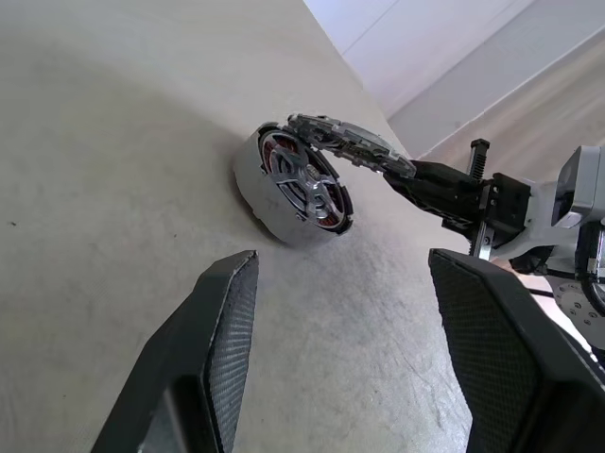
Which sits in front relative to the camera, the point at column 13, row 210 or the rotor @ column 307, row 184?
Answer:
the point at column 13, row 210
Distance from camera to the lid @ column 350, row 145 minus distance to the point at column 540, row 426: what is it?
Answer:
19.4 centimeters
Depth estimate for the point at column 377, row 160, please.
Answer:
26.2 centimeters
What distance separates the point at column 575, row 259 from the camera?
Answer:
24.2 centimeters
